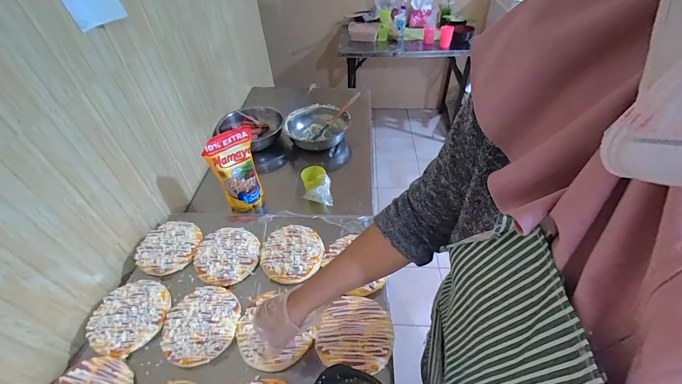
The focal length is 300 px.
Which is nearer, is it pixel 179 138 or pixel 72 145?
pixel 72 145

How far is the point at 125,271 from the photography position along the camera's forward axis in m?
0.734

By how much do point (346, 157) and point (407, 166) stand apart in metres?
1.084

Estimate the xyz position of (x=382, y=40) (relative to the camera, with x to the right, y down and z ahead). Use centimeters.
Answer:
(28.4, -102.6, 200.6)

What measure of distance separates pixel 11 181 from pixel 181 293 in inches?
13.90

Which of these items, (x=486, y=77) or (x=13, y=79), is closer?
(x=486, y=77)

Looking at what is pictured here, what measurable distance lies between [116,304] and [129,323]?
0.060m

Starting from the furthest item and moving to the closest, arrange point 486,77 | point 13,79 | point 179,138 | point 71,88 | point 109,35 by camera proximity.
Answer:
1. point 179,138
2. point 109,35
3. point 71,88
4. point 13,79
5. point 486,77

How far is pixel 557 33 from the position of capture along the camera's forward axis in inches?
7.63

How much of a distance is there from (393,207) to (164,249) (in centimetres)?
59.4

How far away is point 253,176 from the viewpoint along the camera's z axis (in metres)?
0.892

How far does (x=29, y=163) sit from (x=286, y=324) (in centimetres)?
51.6

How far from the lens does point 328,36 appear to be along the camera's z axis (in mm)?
2452

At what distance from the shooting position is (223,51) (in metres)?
1.179

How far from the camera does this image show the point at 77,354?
598 millimetres

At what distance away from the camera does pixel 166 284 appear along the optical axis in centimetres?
68.4

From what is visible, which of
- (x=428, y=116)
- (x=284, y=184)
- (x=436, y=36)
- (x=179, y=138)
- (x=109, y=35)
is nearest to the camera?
(x=109, y=35)

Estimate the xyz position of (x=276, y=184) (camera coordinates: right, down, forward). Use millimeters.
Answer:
(-242, -29, 1108)

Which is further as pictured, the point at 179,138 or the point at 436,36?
the point at 436,36

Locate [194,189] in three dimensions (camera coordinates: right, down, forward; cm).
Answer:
(-49.9, -0.8, 100.5)

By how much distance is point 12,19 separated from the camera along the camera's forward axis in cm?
47.0

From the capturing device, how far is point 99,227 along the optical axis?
65.0 cm

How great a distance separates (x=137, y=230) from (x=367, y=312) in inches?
23.90
